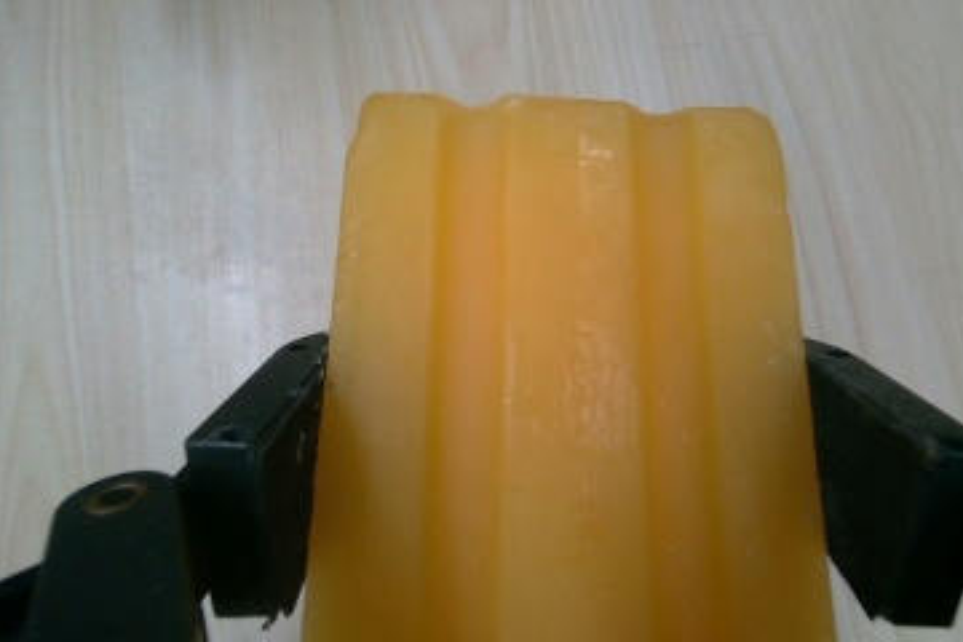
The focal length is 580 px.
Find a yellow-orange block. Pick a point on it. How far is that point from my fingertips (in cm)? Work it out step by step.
Where the fingertips would meet: at (545, 354), depth ≈ 11.2 cm
Yellow-orange block: at (568, 493), depth ≈ 7.4 cm
Forward = object depth − fingertip depth = 7.4 − 11.2 = -3.8 cm
Right of the fingertips ≈ 0.0 cm
Down from the fingertips ≈ 1.6 cm
Straight-line distance = √(forward² + right² + down²) = √((-3.8)² + 0.0² + 1.6²) = 4.1 cm
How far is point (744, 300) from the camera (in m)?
0.081
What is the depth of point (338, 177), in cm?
22.2
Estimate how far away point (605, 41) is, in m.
0.237
